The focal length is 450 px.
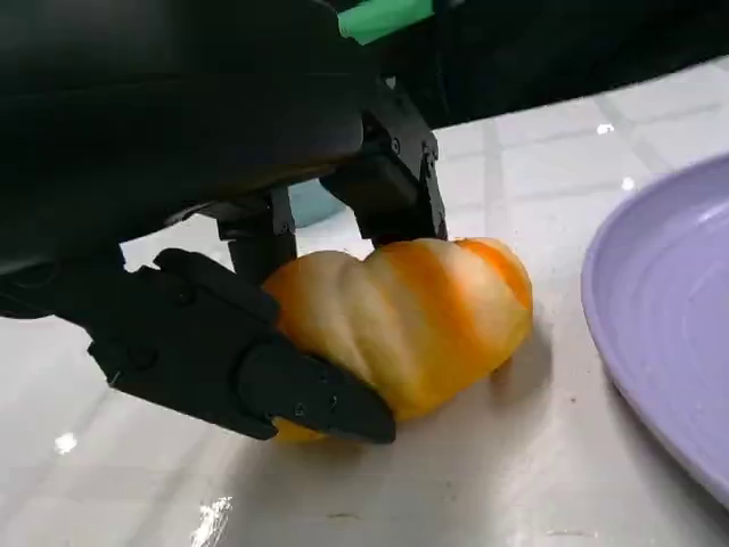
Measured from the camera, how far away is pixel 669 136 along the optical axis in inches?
11.02

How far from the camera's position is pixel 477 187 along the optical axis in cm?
29.3

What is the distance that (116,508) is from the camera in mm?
158

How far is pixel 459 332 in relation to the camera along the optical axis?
126 millimetres

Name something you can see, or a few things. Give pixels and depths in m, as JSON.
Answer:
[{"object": "unmarked bread", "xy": [399, 320], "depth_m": 0.128}]

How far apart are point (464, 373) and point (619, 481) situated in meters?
0.05

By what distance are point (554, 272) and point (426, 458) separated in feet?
0.34

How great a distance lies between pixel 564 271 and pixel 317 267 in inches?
4.74

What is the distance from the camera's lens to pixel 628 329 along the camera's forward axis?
148 millimetres

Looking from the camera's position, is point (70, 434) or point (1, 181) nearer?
point (1, 181)

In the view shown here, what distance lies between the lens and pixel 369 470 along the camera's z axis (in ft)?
0.47

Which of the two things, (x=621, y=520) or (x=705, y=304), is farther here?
(x=705, y=304)

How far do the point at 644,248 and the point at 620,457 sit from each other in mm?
89

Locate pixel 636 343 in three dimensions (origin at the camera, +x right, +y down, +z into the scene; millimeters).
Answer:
(86, 22, 144)

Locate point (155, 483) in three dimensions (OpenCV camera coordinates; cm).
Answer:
(-7.9, 7.7, 16.3)

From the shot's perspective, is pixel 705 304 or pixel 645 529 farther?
pixel 705 304

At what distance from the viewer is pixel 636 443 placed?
12.5 centimetres

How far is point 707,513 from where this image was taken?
4.19 inches
